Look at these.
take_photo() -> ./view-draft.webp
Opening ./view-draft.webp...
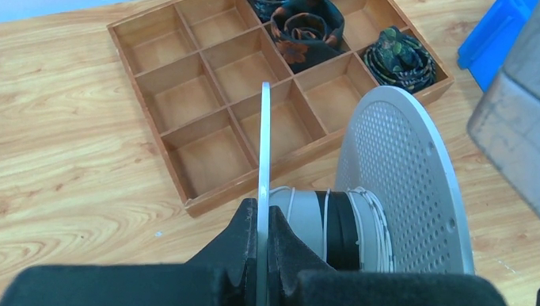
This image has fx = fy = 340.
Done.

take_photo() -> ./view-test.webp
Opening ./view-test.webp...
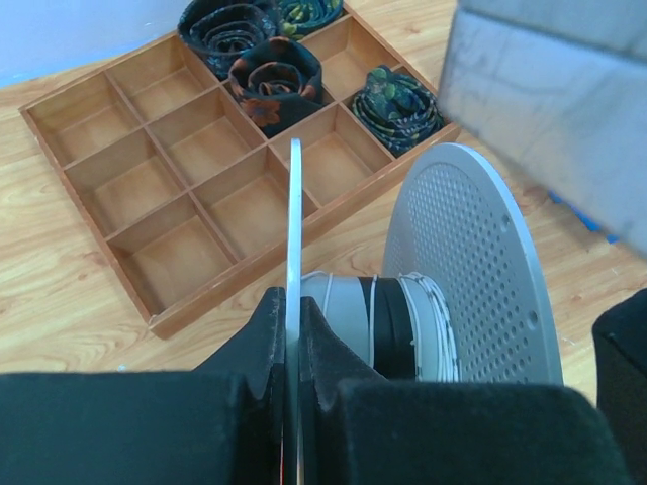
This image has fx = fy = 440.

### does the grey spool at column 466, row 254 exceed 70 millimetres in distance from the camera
Yes

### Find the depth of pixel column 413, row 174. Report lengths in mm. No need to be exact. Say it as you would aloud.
Two hundred thirteen millimetres

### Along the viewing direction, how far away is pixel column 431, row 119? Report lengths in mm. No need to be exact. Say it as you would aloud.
Four hundred twenty-two millimetres

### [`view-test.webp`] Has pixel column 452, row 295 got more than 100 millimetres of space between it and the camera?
Yes

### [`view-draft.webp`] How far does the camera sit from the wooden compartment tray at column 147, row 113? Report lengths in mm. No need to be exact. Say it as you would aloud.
Three hundred eighty-three millimetres

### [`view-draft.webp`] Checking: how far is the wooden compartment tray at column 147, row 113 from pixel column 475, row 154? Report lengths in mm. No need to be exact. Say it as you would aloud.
Three hundred ninety-eight millimetres

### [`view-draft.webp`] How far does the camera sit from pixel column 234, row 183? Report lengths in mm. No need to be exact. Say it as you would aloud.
Three hundred fifty-four millimetres

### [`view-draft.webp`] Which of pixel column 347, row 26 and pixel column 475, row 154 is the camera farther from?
Pixel column 347, row 26

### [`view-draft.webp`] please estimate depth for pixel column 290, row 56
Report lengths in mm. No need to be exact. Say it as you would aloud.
Four hundred four millimetres

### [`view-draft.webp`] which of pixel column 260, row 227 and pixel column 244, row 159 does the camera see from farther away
Pixel column 244, row 159

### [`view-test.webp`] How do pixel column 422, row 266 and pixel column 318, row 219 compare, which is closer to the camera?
Pixel column 422, row 266

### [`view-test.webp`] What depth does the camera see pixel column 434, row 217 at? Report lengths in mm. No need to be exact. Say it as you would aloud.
One hundred eighty-nine millimetres

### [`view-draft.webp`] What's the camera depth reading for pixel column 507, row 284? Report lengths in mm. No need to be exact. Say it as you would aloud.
Three hundred sixty-eight millimetres

